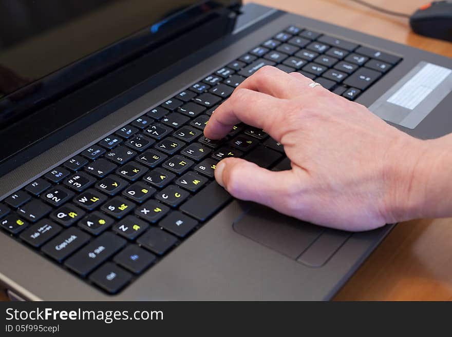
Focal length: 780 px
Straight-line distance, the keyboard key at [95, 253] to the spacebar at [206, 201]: 0.076 m.
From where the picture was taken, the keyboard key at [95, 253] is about 0.445 m away.
